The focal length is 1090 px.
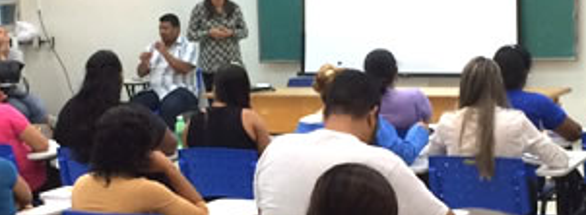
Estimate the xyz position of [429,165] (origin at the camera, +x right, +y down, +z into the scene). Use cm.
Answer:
(59, 25, 470)

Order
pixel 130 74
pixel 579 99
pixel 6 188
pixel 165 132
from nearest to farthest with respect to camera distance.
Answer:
pixel 6 188
pixel 165 132
pixel 579 99
pixel 130 74

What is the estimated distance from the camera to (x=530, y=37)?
29.3ft

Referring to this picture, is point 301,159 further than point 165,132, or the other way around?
point 165,132

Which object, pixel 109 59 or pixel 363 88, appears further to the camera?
pixel 109 59

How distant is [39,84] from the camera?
39.2 feet

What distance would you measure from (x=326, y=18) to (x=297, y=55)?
654 mm

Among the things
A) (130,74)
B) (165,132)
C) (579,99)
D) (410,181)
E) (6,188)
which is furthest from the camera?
(130,74)

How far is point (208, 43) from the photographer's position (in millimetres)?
9474

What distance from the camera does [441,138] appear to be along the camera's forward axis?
483 cm

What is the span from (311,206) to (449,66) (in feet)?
22.9

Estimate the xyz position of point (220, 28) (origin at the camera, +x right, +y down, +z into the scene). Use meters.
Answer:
(-0.63, -0.69, 9.37)

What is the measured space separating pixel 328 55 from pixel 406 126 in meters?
4.23

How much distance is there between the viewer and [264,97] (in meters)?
8.76

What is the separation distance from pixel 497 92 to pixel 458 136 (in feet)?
0.85

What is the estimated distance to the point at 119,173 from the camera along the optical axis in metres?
3.78

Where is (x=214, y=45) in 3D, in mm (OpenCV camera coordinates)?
(-686, -542, 9459)

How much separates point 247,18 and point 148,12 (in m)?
1.21

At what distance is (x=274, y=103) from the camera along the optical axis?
8.75 metres

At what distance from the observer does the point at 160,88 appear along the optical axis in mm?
9257

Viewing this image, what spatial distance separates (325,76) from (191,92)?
3.90 m

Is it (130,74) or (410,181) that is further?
(130,74)

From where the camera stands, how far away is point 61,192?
4534 millimetres
